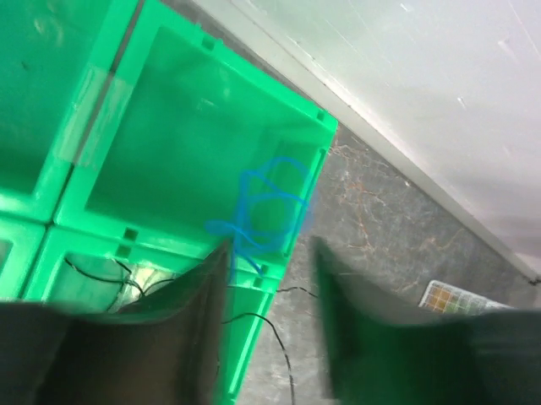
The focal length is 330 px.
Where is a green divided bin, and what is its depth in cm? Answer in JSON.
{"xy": [192, 117], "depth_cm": 26.0}
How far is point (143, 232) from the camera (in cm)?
17.6
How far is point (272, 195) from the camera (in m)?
0.293
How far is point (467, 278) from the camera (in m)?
0.548
